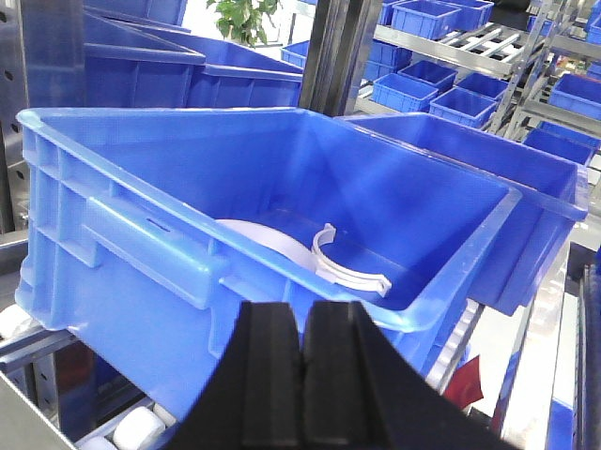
1. Please report the distance between the lens and the curved white clip at pixel column 346, row 271. I need it in centimeters.
57.3
2. the depth at the large blue bin at pixel column 113, row 271 in centimeters?
31.6
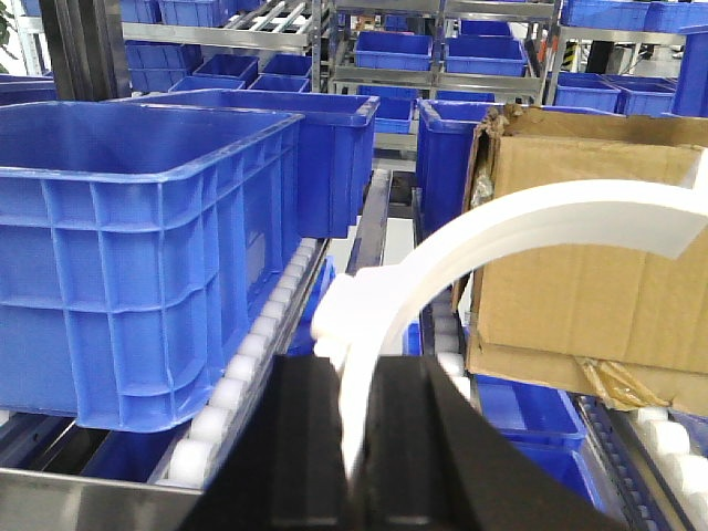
3. Please report the distance between the lens and the cardboard box at pixel column 586, row 253. I need it in centimeters.
39.1
4. the depth at the large blue bin at pixel column 144, row 187 in centimeters?
29.2
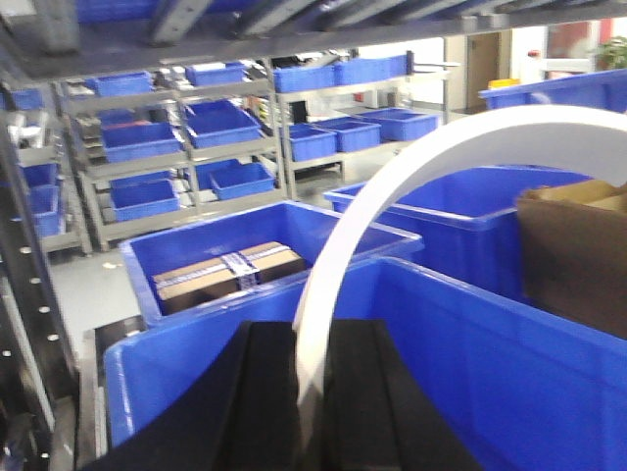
5. Please report the distance between the lens and the point at column 410, row 342. I need it in centimeters.
54.6
6. the depth at the box at pixel column 230, row 274 in centimeters?
87.7
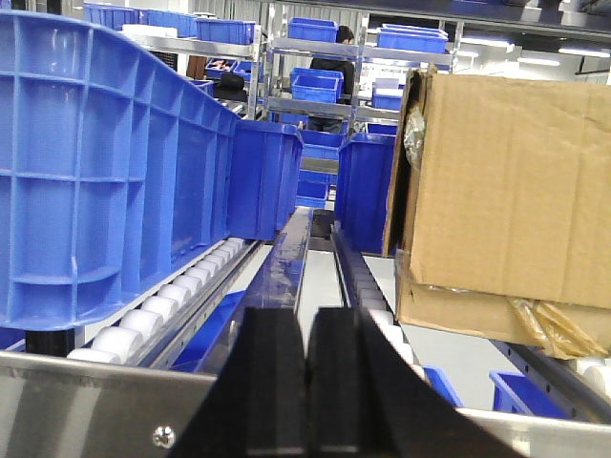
7. Please report the distance between the lens and the cardboard box at pixel column 506, row 211. I need it in centimeters.
34.3
8. the depth at the point at column 95, row 279 in centimeters?
26.4
